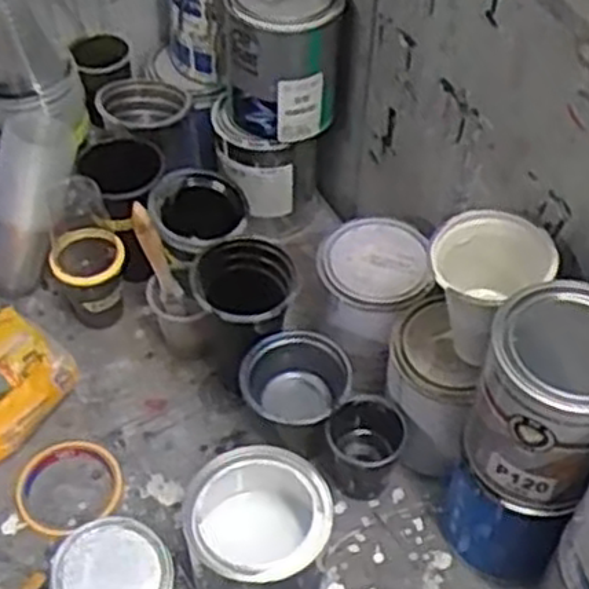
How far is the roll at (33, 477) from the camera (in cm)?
82.3
